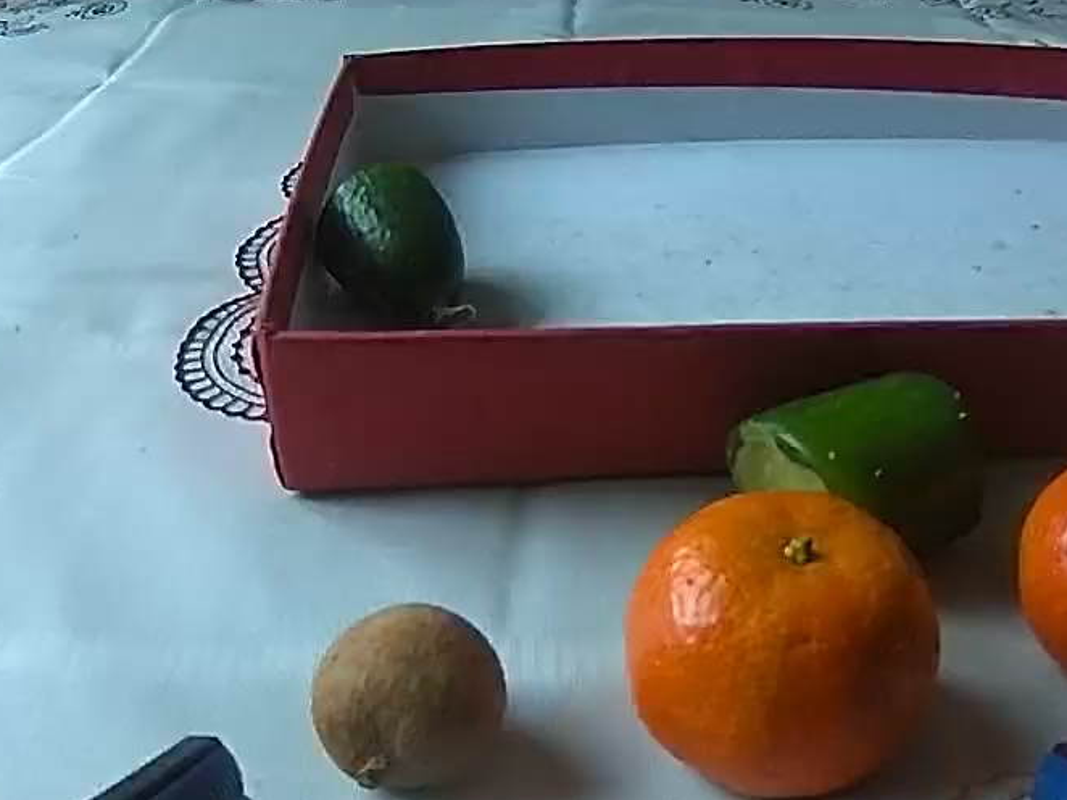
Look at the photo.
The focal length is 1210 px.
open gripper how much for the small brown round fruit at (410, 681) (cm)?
~2.6 cm

